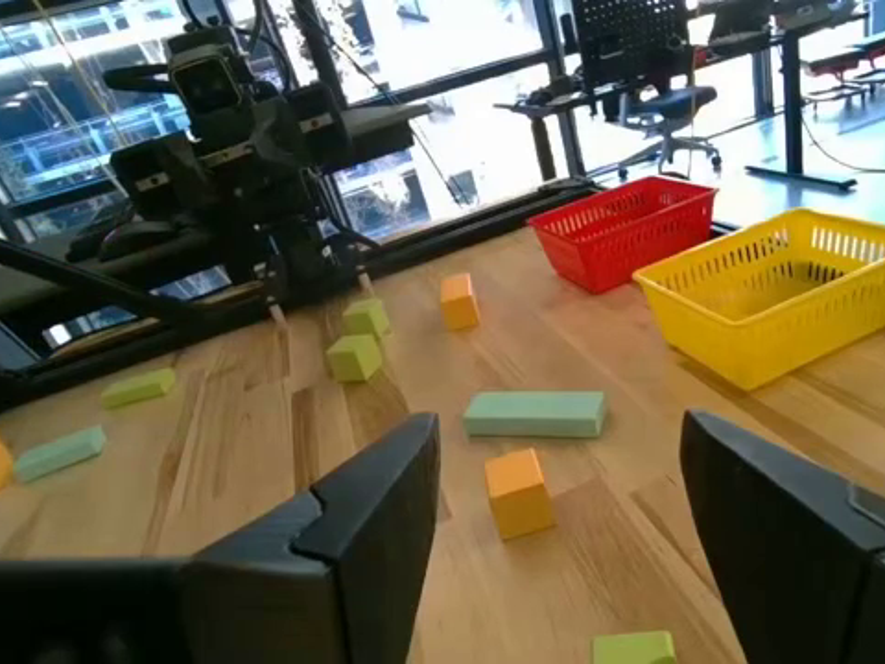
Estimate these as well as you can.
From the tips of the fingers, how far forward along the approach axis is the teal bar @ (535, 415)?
Approximately 23 cm.
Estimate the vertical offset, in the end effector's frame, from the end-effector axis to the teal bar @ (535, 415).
12 cm down.
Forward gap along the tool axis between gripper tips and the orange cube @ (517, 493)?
Approximately 15 cm.
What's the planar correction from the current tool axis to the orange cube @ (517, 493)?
1 cm left, then 12 cm down.
